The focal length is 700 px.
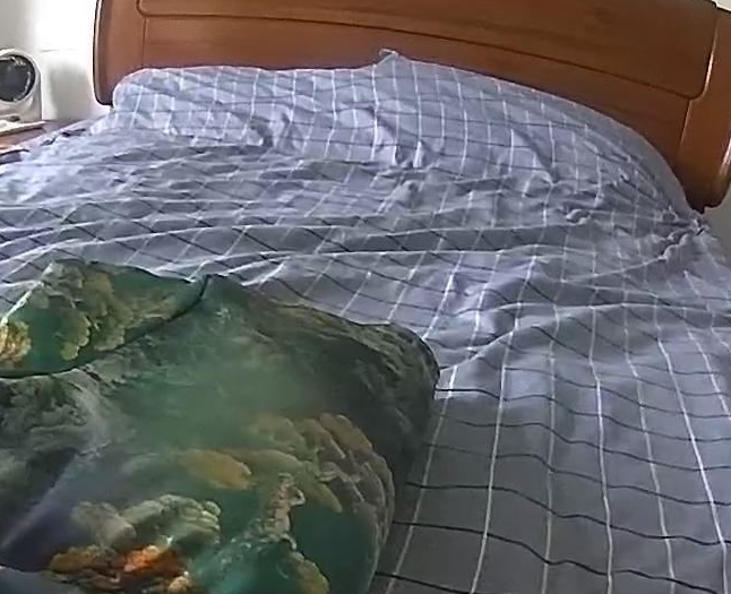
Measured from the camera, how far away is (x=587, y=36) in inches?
66.36

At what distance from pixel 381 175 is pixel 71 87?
1356 mm

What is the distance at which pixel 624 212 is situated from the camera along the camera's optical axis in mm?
1371

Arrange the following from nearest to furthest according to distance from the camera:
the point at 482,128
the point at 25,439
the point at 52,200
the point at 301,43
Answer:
the point at 25,439, the point at 52,200, the point at 482,128, the point at 301,43

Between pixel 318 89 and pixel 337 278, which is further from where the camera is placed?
pixel 318 89

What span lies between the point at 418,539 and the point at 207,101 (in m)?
1.415

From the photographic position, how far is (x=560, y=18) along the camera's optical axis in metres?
1.686

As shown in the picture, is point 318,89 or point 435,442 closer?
point 435,442

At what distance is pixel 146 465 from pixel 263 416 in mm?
69

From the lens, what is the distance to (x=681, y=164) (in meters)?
1.718

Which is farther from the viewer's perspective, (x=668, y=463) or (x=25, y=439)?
(x=668, y=463)

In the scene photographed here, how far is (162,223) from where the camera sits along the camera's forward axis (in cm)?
98.3

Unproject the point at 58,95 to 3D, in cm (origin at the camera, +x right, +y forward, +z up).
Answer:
(-101.8, 216.4, 74.0)

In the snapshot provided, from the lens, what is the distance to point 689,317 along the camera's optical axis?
3.018 ft

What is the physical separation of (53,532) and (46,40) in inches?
89.19

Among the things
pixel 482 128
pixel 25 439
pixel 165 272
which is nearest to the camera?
pixel 25 439

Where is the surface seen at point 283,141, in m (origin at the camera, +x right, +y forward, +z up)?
(-0.177, 1.525, 0.350)

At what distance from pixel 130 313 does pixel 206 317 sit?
1.85 inches

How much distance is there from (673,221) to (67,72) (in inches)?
74.12

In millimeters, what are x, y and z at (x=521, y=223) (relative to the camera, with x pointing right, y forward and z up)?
(270, 1209, 136)

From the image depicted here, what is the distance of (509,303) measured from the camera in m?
0.839

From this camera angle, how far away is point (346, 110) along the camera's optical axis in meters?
1.552

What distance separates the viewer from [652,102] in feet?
5.550
